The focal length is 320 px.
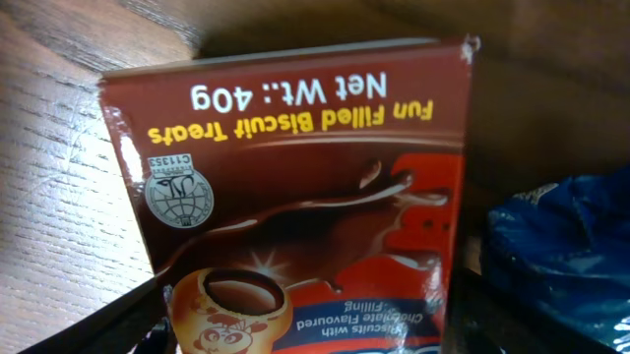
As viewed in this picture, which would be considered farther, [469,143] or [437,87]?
[469,143]

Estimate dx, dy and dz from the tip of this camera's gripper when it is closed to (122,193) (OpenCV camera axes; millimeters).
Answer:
(-61, -29, 8)

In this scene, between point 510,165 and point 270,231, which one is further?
point 510,165

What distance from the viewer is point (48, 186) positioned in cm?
10.2

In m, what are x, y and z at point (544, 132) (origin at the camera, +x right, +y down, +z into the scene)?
(0.070, -0.013, 0.095)

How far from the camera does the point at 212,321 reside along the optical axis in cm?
7.3

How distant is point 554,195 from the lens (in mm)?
87

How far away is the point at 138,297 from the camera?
0.074m

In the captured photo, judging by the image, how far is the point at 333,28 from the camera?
8.3 cm

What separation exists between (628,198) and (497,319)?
0.047 metres

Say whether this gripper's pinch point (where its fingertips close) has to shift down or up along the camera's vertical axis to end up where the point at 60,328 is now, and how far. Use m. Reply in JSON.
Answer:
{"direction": "down", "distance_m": 0.027}

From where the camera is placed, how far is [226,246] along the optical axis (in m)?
0.066

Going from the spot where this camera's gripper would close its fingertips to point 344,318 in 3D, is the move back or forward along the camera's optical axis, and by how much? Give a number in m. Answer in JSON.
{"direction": "back", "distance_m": 0.021}

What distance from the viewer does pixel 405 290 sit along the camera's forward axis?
0.072m

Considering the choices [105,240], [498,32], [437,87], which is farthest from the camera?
[105,240]

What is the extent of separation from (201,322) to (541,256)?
8.2cm

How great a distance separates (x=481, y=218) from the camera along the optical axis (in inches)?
4.21

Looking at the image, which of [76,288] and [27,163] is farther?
[76,288]

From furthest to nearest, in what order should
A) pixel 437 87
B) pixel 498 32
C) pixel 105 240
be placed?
pixel 105 240, pixel 498 32, pixel 437 87

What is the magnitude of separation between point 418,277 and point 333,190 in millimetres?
29

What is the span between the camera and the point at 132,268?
11.6cm

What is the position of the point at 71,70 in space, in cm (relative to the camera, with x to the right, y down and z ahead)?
(-6.7, -2.9, 8.7)

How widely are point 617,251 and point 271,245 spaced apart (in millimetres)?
77

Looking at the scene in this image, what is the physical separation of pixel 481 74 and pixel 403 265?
0.058 m

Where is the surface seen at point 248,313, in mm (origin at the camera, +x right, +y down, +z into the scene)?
(-14, 31, 73)

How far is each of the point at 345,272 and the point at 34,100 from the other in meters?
0.099

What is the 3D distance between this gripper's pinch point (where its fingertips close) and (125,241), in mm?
68
